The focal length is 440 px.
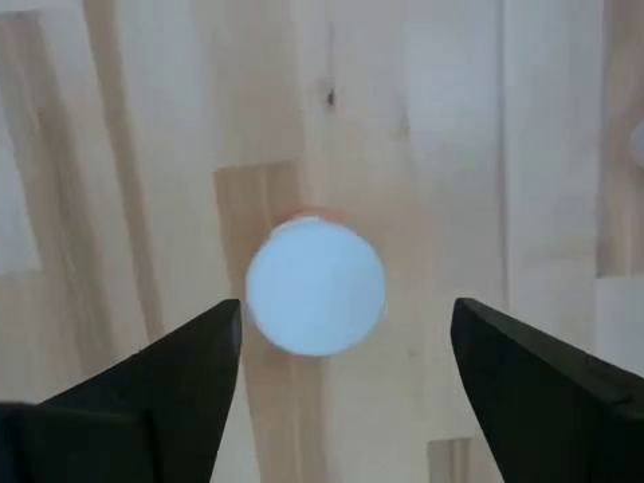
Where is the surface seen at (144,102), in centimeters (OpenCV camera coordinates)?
(-7.8, -6.1, 18.7)

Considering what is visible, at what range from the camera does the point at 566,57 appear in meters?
0.19

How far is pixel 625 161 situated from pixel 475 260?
0.268ft

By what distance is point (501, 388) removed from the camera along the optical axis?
0.08 m

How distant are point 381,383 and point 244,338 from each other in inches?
2.87

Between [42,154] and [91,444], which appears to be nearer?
[91,444]

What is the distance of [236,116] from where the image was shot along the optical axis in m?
0.19

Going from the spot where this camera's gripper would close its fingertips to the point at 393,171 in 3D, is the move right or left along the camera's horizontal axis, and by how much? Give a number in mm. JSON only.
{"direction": "right", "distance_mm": 25}

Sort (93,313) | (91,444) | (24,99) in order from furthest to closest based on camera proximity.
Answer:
(93,313) > (24,99) > (91,444)

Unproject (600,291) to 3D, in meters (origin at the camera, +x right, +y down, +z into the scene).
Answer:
(0.137, 0.025, 0.217)

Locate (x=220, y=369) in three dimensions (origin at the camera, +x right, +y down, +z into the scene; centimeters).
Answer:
(-2.1, 2.6, 8.7)

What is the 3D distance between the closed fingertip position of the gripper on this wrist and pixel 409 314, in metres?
0.11

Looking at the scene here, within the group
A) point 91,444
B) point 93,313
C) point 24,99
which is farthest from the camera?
point 93,313

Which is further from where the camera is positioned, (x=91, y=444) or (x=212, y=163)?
(x=212, y=163)

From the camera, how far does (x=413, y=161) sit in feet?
0.65

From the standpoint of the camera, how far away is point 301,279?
139mm

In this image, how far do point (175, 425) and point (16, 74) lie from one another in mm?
188

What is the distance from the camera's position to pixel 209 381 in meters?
0.08

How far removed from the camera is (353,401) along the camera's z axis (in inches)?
8.77

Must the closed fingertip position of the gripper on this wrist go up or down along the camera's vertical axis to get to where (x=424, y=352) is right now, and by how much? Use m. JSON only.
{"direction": "down", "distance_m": 0.036}

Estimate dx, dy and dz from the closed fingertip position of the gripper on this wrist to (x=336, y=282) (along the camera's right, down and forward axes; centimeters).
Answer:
(-0.3, -0.6, 3.0)

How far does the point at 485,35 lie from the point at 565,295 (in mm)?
129

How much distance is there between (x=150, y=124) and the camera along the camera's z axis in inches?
7.45

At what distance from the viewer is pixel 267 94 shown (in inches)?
7.46

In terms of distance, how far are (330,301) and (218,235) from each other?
8.2 cm

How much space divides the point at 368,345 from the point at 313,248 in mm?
97

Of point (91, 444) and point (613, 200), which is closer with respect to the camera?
point (91, 444)
